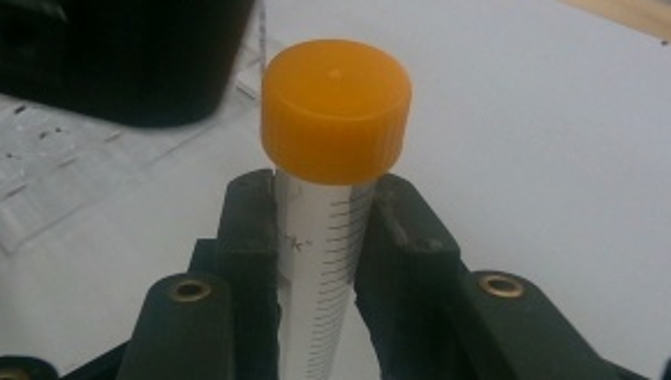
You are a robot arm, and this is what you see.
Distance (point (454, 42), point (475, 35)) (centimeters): 1.8
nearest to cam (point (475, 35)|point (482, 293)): point (482, 293)
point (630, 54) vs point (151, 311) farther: point (630, 54)
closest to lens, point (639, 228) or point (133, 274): point (133, 274)
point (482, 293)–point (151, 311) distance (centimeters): 4.6
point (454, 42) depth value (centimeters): 34.2
